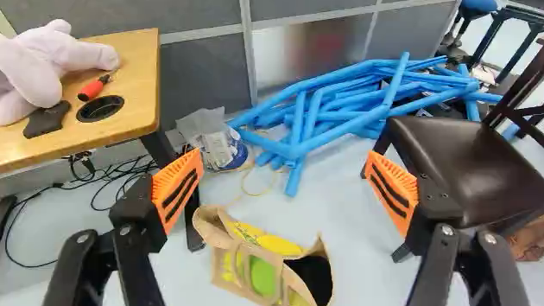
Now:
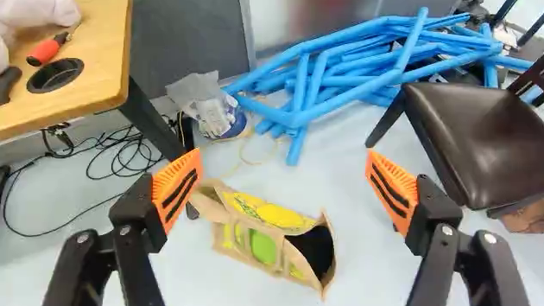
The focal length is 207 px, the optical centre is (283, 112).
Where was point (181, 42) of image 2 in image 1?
[193, 82]
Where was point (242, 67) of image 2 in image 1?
[244, 104]
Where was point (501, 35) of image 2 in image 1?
[480, 74]
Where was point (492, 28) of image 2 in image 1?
[470, 68]
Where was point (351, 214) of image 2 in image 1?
[350, 245]
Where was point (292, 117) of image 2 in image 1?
[290, 149]
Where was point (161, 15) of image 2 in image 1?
[177, 60]
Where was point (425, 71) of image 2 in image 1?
[411, 106]
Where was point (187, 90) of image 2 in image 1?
[194, 124]
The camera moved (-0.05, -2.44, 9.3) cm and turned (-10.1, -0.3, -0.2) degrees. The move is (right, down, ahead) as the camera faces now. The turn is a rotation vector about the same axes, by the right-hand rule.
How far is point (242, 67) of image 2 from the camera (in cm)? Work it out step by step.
In image 1: (244, 104)
Lens distortion: small
Without the rotation = (244, 104) rotated by (10.1, 0.3, 0.2) degrees = (244, 67)
Shift in x = 244 - 242 = 2 px, too small to triangulate
Depth by eye ≈ 118.4 cm
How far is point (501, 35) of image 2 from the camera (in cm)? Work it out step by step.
In image 1: (480, 74)
Lens distortion: too large to triangulate
Depth by eye ≈ 153.7 cm
